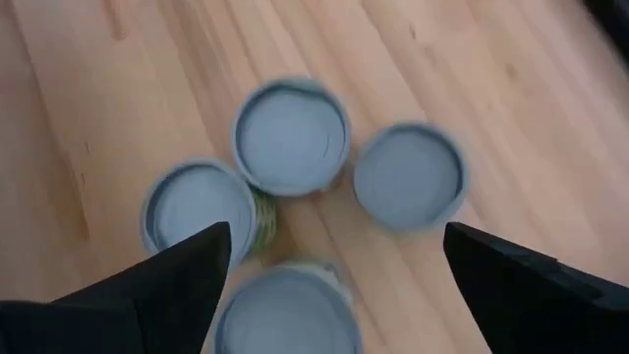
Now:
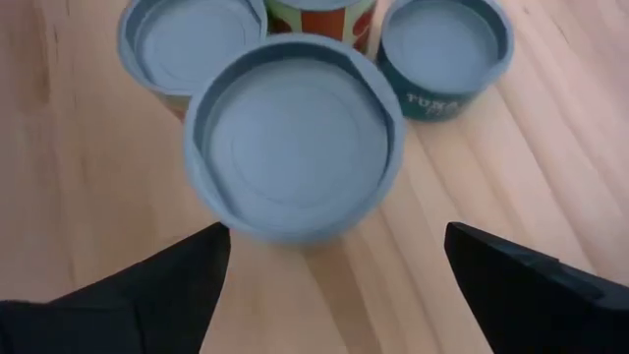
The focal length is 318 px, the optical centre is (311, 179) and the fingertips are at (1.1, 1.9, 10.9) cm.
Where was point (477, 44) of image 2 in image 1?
[437, 175]
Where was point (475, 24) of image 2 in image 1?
[438, 155]
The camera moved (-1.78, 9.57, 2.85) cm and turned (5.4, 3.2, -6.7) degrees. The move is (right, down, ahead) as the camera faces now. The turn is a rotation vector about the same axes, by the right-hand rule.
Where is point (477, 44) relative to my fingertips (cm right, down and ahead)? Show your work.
In image 1: (437, 175)
Lens distortion: small
Without the rotation = (437, 175) rotated by (-5.4, -3.2, 6.7) degrees = (415, 218)
Parallax in y = 218 - 44 = 174 px
Pixels from centre = 218 - 179 = 39 px
Depth = (focal length × move down - pixels from centre × move ahead) / parallax = (318 × 9.57 - 39 × 2.85) / 174 = (3043.26 - 111.15) / 174 = 2932.11 / 174 = 16.9 cm
Right of the camera = (x - centre x) × depth / focal length = (477 - 311) × 16.9 / 318 = 8.8 cm
Down from the camera = (y - centre y) × depth / focal length = (44 - 179) × 16.9 / 318 = -7.2 cm
From the fingertips = (right, down, depth) - fingertips = (8.8, -7.2, 16.9) - (1.1, 1.9, 10.9) = (7.7, -9.1, 6.0) cm
Would closing now pinch that exact spot? no
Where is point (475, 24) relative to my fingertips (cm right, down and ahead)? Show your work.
In image 1: (438, 155)
Lens distortion: small
Without the rotation = (438, 155) rotated by (-5.4, -3.2, 6.7) degrees = (418, 199)
Parallax in y = 199 - 24 = 175 px
Pixels from centre = 199 - 179 = 20 px
Depth = (focal length × move down - pixels from centre × move ahead) / parallax = (318 × 9.57 - 20 × 2.85) / 175 = (3043.26 - 57) / 175 = 2986.26 / 175 = 17.1 cm
Right of the camera ≈ 9.0 cm
Down from the camera ≈ -8.4 cm
From the fingertips = (right, down, depth) - fingertips = (9.0, -8.4, 17.1) - (1.1, 1.9, 10.9) = (7.9, -10.3, 6.2) cm
Would closing now pinch that exact spot? no
